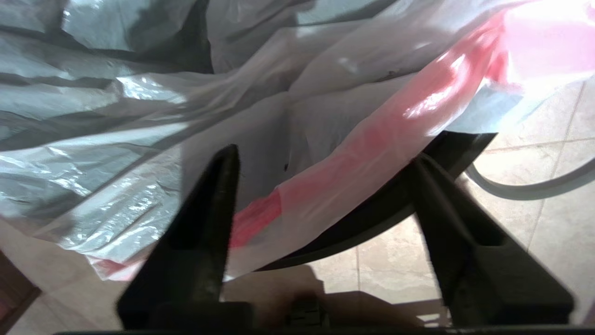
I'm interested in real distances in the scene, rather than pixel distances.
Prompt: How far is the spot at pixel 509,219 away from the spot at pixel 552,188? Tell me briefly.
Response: My estimate is 3.1in.

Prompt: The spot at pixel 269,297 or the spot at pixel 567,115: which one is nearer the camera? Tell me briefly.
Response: The spot at pixel 567,115 sits closer.

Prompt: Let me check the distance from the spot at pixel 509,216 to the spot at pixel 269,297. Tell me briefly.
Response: Looks like 17.8in.

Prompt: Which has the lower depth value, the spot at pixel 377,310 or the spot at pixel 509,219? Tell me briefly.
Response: The spot at pixel 509,219 is nearer.

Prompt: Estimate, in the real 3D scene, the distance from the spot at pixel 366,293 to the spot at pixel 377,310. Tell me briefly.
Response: My estimate is 2.4in.

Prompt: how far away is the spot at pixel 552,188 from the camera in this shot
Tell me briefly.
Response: Approximately 18.3in.

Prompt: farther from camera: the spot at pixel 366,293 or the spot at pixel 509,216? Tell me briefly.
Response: The spot at pixel 366,293 is the farther one.

